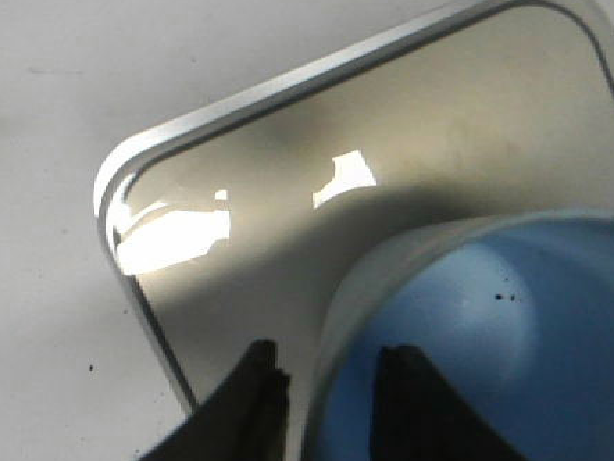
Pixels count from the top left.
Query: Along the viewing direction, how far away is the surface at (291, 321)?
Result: ~6.9 inches
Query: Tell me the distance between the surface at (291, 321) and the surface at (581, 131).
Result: ~3.6 inches
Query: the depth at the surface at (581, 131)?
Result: ~6.9 inches
